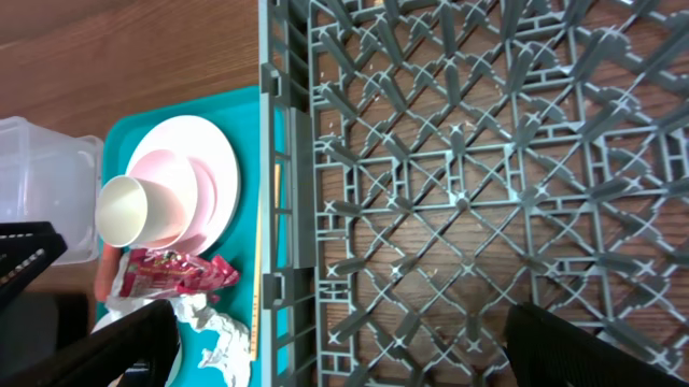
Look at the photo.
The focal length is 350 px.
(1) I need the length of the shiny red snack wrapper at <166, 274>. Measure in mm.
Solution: About 131 millimeters.
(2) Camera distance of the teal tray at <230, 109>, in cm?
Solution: About 45.0 centimeters.
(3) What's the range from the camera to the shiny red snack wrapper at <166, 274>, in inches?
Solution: About 15.9 inches.
